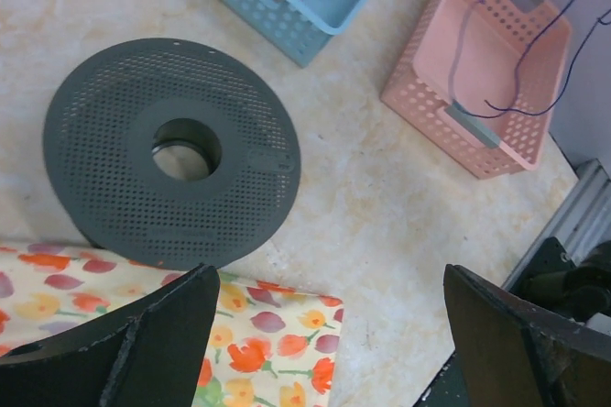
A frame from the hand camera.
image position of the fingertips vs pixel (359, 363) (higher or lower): Higher
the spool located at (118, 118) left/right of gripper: Left
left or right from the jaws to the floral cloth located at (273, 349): Left
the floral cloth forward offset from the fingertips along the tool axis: 0.066 m
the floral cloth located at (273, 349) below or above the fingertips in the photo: Below
